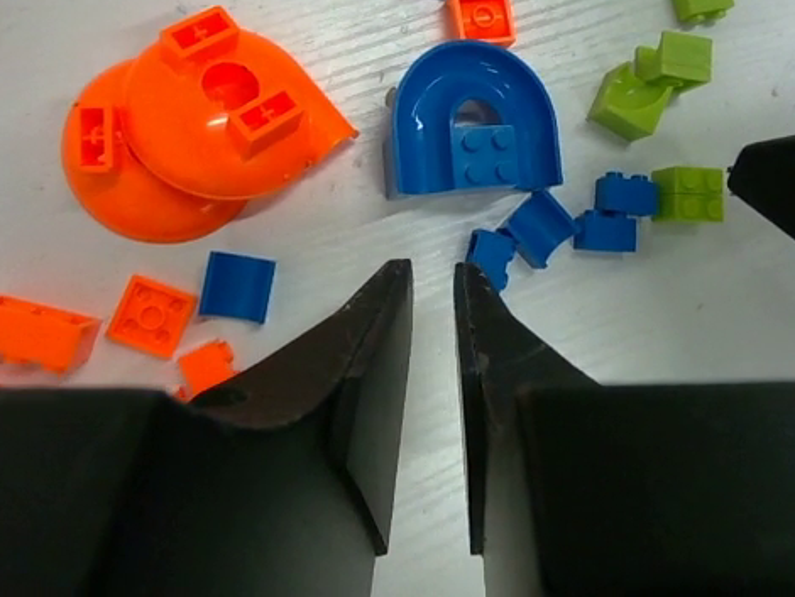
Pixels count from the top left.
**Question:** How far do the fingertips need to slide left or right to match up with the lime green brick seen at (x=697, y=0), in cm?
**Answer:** Centering the tool tip on the lime green brick seen at (x=697, y=0) calls for a sideways translation of 7.6 cm right.

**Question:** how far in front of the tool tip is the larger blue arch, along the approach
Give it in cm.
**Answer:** The gripper's remaining advance to be level with the larger blue arch is 3.4 cm.

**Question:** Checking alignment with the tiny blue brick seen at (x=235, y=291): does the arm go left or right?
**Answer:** In this image, the tiny blue brick seen at (x=235, y=291) sits on the gripper's left.

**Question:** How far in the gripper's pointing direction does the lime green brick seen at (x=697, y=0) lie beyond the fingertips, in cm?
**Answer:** Measured along the approach axis, the fingertips are short of the lime green brick seen at (x=697, y=0) by 9.2 cm.

